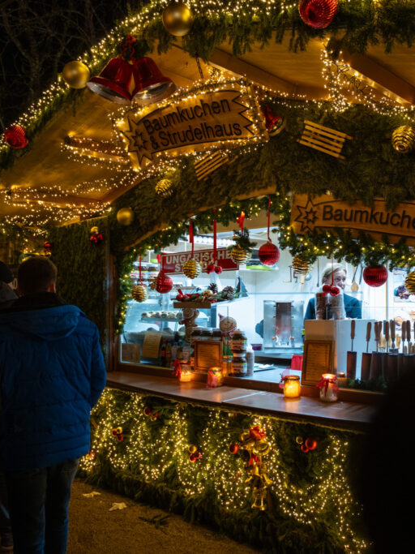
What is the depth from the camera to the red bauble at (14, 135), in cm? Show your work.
Edges: (4, 138), (27, 138)
Real size across the view ~ 22.3 cm
Size in pixels = 27 - 4 = 23 px
Focal length ~ 540 px
Distance = focal length * real size / size in pixels = 540 * 22.3 / 23 = 523.6 cm
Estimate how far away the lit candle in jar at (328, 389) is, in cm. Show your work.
Edges: (327, 373), (327, 402)
Real size across the view ~ 22.6 cm
Size in pixels = 402 - 373 = 29 px
Distance = focal length * real size / size in pixels = 540 * 22.6 / 29 = 420.8 cm
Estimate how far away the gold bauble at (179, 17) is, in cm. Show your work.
Edges: (177, 1), (177, 37)
Real size across the view ~ 21.0 cm
Size in pixels = 37 - 1 = 36 px
Distance = focal length * real size / size in pixels = 540 * 21.0 / 36 = 315.0 cm
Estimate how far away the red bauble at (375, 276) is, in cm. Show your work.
Edges: (362, 276), (388, 276)
Real size across the view ~ 19.8 cm
Size in pixels = 388 - 362 = 26 px
Distance = focal length * real size / size in pixels = 540 * 19.8 / 26 = 411.2 cm
